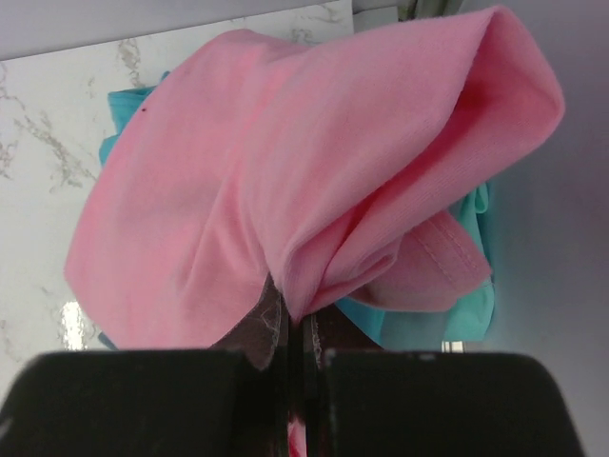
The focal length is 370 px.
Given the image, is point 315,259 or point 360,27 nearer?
point 315,259

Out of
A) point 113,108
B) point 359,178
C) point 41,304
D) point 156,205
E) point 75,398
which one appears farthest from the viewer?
point 41,304

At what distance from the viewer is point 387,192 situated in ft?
0.324

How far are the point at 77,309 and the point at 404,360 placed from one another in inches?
14.40

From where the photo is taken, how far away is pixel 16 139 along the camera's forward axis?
339 mm

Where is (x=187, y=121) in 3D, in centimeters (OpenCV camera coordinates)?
(-6.3, -6.0, 20.5)

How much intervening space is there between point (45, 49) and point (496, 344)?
1.448 ft

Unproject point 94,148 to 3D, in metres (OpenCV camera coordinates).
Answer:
(-0.184, -0.072, 0.327)

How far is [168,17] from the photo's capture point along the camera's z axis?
30.1 centimetres

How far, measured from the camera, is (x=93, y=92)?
0.327 meters

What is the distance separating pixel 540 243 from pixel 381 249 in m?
0.126

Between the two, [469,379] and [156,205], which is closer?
[469,379]

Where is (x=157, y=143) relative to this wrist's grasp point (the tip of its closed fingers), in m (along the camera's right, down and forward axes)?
(-0.080, -0.069, 0.060)

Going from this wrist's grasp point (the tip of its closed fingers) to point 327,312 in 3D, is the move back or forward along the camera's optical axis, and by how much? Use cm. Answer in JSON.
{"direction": "back", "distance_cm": 4.9}

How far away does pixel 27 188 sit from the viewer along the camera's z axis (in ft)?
1.104

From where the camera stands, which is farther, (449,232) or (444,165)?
(449,232)

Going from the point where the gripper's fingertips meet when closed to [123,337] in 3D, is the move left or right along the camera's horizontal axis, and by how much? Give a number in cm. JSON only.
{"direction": "left", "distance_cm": 9.5}

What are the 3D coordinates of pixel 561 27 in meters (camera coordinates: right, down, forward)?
(0.110, -0.086, 0.157)

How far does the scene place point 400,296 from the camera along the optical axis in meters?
0.144

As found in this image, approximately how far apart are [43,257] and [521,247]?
14.96 inches

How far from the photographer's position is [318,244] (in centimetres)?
10.0

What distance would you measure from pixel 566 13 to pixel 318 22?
19.0 cm

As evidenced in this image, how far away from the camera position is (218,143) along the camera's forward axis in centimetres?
19.0

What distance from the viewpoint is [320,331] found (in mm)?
87

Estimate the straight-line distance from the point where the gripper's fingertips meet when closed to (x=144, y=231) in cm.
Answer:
9.8

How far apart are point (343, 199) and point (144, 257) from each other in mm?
139

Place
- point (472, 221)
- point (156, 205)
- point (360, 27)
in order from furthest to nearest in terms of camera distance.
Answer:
point (360, 27)
point (472, 221)
point (156, 205)
